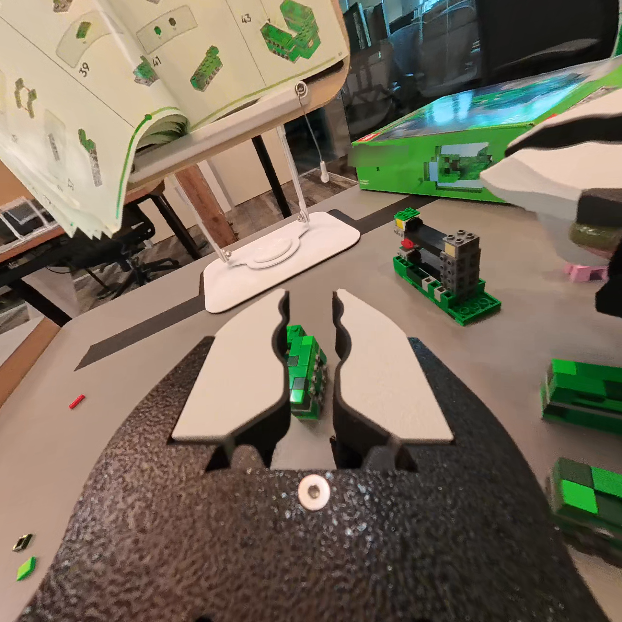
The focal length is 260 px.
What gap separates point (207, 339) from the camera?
3.67 inches

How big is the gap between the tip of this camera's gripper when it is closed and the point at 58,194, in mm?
288

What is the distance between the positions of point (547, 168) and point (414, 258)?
137mm

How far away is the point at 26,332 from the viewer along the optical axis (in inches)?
16.38

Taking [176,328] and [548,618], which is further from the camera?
[176,328]

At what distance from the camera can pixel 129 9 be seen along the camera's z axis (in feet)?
0.76

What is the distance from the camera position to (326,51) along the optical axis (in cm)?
27.2

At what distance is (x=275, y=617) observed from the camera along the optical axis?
0.04 metres

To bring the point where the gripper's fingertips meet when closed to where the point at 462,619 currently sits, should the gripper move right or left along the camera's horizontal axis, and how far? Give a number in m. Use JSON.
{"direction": "right", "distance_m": 0.021}

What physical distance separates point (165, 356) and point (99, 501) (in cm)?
27.1

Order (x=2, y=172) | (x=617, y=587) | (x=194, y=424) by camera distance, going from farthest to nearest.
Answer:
1. (x=2, y=172)
2. (x=617, y=587)
3. (x=194, y=424)

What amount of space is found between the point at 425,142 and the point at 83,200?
1.245ft

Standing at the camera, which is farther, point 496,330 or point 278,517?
point 496,330

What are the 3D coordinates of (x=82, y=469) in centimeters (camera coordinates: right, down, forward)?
(-18.6, 12.9, 21.3)

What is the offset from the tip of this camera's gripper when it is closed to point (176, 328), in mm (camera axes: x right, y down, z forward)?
(-170, 31, 187)

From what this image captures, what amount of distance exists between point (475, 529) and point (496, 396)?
134 millimetres

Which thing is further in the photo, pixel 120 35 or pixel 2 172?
pixel 2 172

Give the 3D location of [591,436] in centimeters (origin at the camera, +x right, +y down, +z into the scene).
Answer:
(13.5, 6.0, 12.6)

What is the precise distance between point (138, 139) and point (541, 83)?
45.7cm

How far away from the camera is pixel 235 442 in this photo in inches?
2.47

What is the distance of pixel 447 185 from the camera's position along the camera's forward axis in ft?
1.09

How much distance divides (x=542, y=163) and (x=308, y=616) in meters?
0.16

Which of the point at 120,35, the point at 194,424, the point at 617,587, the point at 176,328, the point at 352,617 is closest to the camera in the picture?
the point at 352,617

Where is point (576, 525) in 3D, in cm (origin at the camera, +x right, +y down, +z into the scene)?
(9.7, 7.8, 9.5)

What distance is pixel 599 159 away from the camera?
0.320 ft

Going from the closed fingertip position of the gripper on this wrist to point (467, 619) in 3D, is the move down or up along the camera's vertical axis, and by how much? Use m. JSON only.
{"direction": "down", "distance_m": 0.052}

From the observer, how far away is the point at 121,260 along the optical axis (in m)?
2.02
